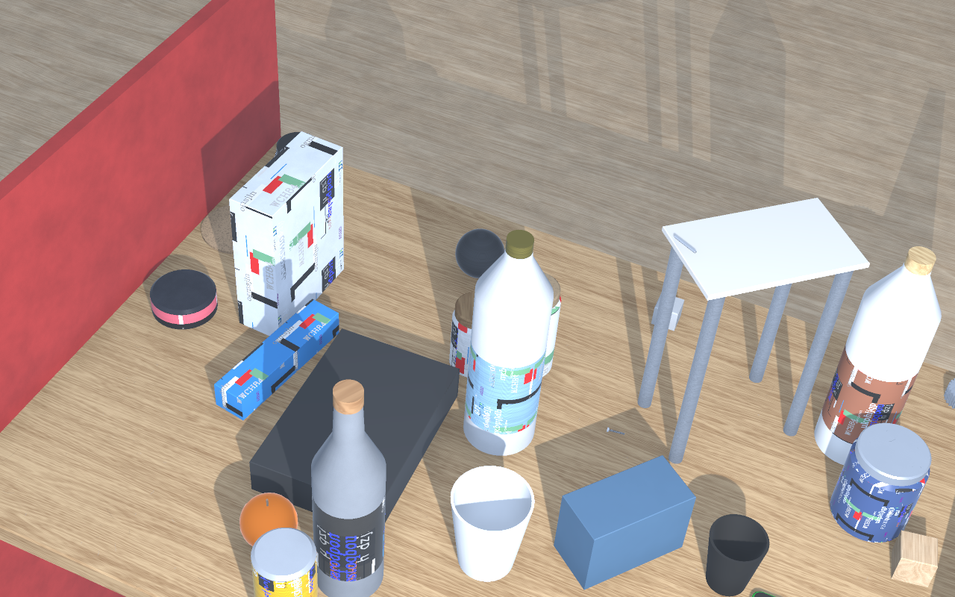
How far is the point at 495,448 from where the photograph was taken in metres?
1.620

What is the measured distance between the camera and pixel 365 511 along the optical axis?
1365 millimetres

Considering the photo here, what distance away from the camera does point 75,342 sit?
5.569 ft

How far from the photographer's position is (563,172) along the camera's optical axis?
3073 millimetres

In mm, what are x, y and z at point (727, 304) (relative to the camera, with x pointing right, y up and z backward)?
(343, -8, -1847)

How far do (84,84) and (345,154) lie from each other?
0.670 meters

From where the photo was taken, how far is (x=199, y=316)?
68.40 inches

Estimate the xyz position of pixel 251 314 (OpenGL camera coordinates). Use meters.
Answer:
(-0.291, -0.021, -1.737)

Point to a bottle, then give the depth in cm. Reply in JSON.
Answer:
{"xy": [507, 350], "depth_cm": 150.2}

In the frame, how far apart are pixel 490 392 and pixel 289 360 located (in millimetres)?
278

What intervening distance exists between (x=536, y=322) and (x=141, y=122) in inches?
22.45

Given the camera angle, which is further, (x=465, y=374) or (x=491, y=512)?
(x=465, y=374)

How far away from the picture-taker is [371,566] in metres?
1.440

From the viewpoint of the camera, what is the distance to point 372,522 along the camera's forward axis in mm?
1386

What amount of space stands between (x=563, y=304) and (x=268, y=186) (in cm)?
44.0

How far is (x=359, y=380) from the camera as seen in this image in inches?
64.34

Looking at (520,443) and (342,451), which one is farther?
(520,443)

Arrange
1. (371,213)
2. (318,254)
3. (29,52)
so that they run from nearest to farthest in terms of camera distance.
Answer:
(318,254)
(371,213)
(29,52)
